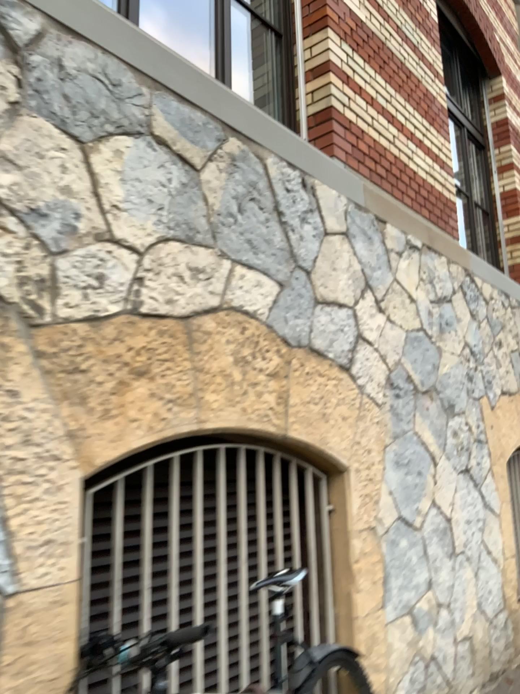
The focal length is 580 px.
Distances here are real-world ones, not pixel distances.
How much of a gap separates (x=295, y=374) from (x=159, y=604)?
0.98m

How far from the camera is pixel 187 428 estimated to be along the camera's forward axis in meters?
1.88

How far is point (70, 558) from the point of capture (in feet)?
4.90

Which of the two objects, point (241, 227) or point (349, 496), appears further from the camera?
point (349, 496)

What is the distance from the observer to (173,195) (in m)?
1.98

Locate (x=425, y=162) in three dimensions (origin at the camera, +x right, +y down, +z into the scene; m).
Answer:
(1.17, -1.24, 4.09)

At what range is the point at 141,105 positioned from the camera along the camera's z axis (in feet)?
6.32

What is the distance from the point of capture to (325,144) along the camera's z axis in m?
3.24

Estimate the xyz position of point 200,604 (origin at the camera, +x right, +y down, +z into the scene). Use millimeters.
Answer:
(-202, 916, 2008)

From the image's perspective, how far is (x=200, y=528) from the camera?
6.59 feet

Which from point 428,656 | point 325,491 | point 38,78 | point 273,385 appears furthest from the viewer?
point 428,656

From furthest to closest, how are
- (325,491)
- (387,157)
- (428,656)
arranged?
1. (387,157)
2. (428,656)
3. (325,491)

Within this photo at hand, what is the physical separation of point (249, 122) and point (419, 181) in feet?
6.37

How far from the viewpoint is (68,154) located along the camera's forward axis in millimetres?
1681

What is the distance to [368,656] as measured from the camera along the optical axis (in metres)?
2.48

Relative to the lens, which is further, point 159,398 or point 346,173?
point 346,173

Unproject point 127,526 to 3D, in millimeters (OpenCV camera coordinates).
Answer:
(-445, 630, 1965)

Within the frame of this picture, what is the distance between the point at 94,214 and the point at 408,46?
339cm

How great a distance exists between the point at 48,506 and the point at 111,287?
0.64 metres

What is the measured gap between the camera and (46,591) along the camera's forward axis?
142cm

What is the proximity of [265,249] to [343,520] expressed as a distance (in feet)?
3.91

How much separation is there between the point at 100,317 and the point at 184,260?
411 mm

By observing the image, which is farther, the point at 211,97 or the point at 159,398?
the point at 211,97
